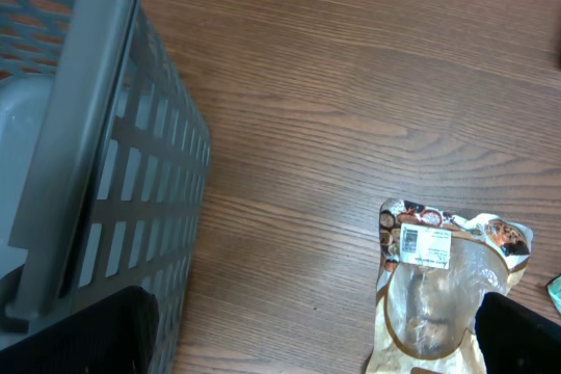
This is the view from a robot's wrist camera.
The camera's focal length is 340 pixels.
Prompt: Whether the grey basket seen at [95, 133] is to the gripper's right.
a. Yes
b. No
Response: b. No

Prompt: How much farther forward along the approach axis is the white barcode label seen at [424, 240] than the fingertips?
a. 4.1 inches
b. 16.8 inches
c. 8.3 inches
Response: c. 8.3 inches

Prompt: Does the robot need to move its hand up or down, as its camera sees things, to point at the grey basket seen at [95, 133]?
a. down
b. up
Response: b. up

Prompt: Checking alignment with the white barcode label seen at [424, 240]: does the arm go left or right?
a. right
b. left
Response: a. right

Prompt: Along the gripper's forward direction, how far do the fingertips have left to the grey basket seen at [95, 133]?
a. 0.4 inches
b. 0.7 inches
c. 1.3 inches
Response: c. 1.3 inches

